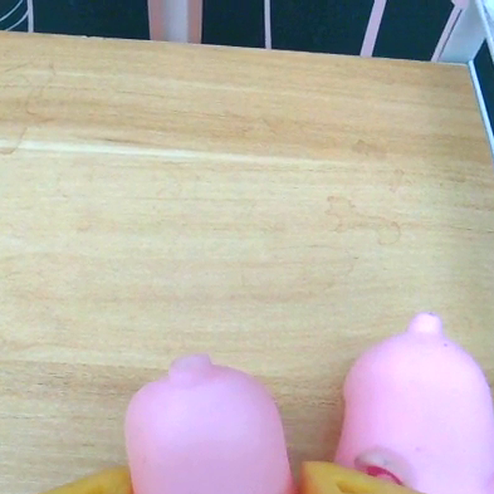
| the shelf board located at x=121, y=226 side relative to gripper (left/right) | Left. |
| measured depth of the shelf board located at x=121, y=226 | 14.0 cm. |
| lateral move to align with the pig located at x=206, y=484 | Left 0.2 cm. |
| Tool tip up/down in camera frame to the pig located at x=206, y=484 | Up. |
